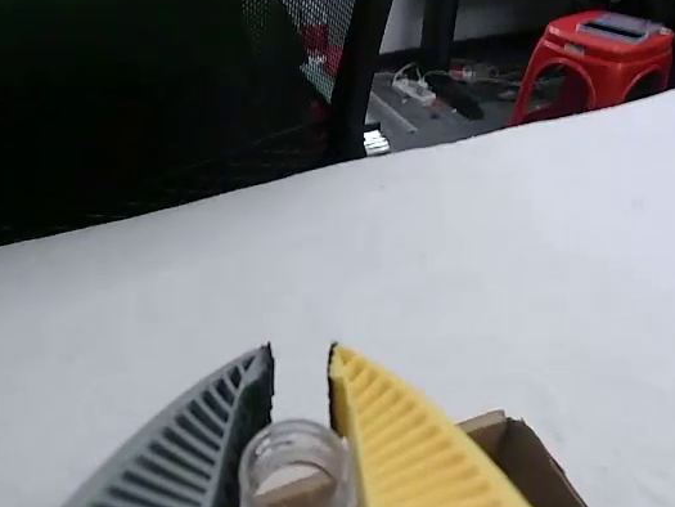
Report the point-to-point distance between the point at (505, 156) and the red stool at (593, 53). Estimated: 1.113 metres.
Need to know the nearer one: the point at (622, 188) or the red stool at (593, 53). The nearer one is the point at (622, 188).
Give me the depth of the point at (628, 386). That's 0.255 metres.
